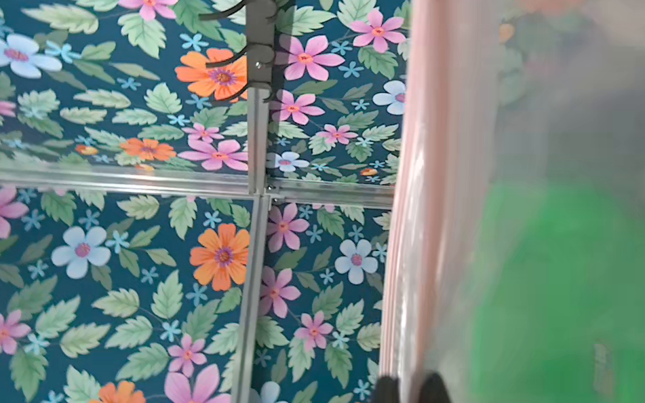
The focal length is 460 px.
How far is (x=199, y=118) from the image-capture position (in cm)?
76.4

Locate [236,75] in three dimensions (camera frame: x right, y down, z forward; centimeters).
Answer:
(-11.4, -16.8, 65.0)

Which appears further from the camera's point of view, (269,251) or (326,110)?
(269,251)

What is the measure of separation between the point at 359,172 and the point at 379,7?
46.3 cm

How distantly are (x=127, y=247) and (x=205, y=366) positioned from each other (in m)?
0.26

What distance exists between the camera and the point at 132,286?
0.94m

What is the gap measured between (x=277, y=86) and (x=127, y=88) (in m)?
0.21

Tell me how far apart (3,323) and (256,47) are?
68.5cm

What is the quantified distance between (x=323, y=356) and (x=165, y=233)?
1.253 ft

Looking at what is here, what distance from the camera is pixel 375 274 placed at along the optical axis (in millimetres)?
993

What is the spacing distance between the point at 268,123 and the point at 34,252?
497 mm

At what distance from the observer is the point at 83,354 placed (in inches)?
35.48

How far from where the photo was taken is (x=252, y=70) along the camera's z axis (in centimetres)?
57.8

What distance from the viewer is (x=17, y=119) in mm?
778

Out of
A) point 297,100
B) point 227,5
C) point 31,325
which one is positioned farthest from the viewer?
point 31,325

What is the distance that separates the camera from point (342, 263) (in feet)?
3.25

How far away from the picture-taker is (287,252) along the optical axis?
3.227ft

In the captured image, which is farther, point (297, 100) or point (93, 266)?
point (93, 266)

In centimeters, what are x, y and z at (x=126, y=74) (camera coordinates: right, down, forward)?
(-26.0, -16.6, 65.8)

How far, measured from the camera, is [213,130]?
31.64 inches

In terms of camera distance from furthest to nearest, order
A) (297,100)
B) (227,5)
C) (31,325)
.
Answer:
(31,325)
(297,100)
(227,5)

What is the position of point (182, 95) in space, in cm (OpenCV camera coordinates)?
(-20.0, -15.1, 70.3)

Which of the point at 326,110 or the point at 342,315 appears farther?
the point at 342,315
